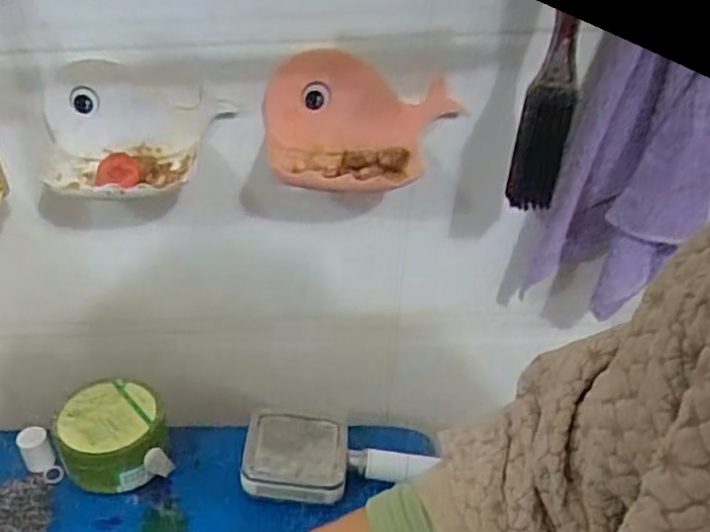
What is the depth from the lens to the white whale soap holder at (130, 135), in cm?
56.7
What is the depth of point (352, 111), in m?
0.519
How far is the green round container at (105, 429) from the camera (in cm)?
64.2
